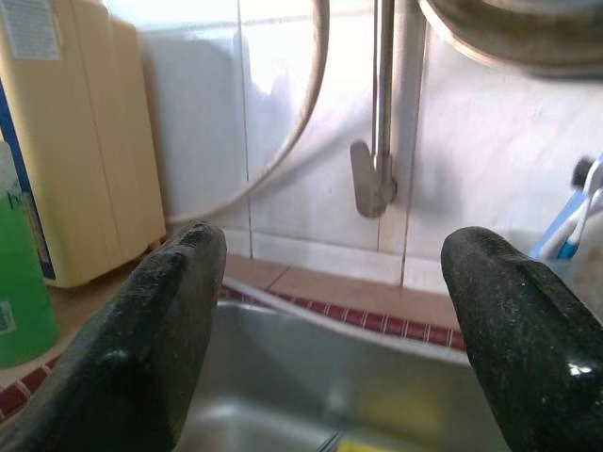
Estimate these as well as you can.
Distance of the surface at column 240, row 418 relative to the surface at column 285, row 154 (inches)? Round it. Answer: 12
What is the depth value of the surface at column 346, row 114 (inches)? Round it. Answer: 15
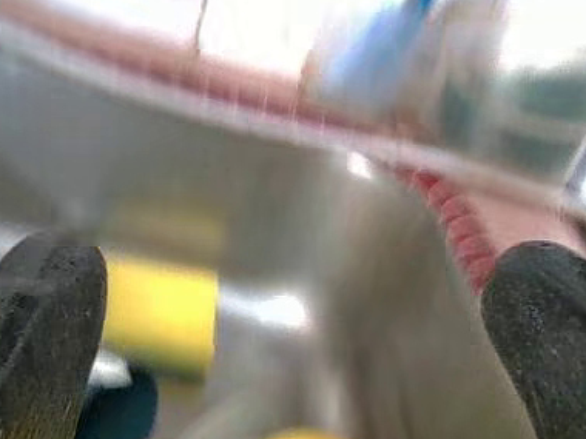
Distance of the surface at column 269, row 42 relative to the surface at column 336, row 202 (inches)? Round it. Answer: 5
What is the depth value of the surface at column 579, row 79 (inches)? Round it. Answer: 14
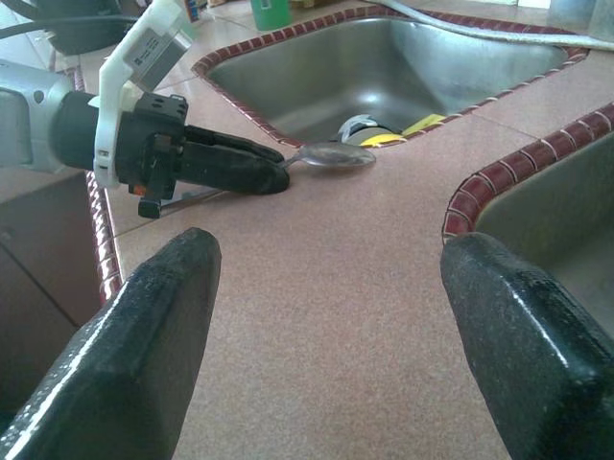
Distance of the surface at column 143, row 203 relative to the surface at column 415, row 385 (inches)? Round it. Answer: 7
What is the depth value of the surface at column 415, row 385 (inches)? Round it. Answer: 6
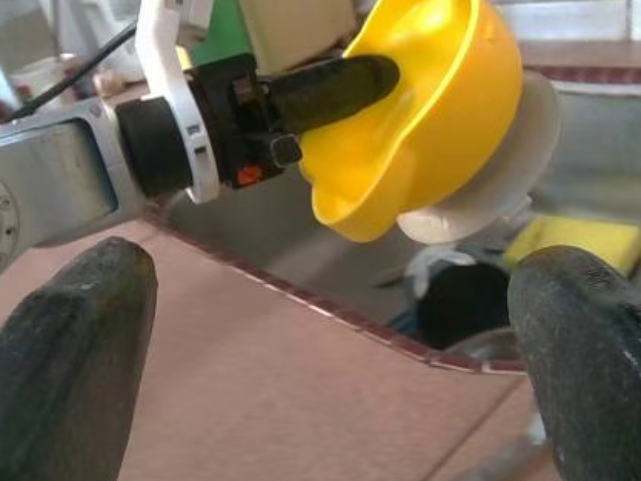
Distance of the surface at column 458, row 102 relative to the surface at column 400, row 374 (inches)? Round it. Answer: 5
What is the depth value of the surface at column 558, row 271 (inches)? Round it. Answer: 3
